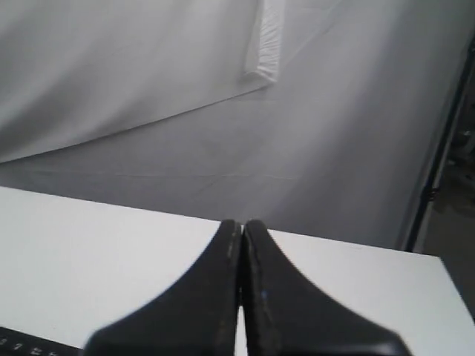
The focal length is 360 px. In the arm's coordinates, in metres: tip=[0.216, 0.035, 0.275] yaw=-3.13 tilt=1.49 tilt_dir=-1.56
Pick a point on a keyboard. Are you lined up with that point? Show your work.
Keyboard: at (26, 343)
Going straight down, the gripper lands: below the picture
Gap right in the picture ~ -0.211 m
Gap up in the picture ~ 0.196 m
Picture right, in the arm's axes = (cos(yaw), sin(yaw)) = (cos(-3.13), sin(-3.13)) = (-1.000, -0.012)
Picture up, in the arm's axes = (-sin(yaw), cos(yaw)) = (0.012, -1.000)
Move = gap right * picture right + gap up * picture up = -0.211 * (-1.000, -0.012) + 0.196 * (0.012, -1.000) = (0.213, -0.193) m
Target = tip + move = (0.216, 0.035) + (0.213, -0.193) = (0.429, -0.158) m
Length of the move = sqrt(0.213**2 + (-0.193)**2) = 0.287 m
Lined up (within 0.02 m)? 0.287 >= 0.02, so no
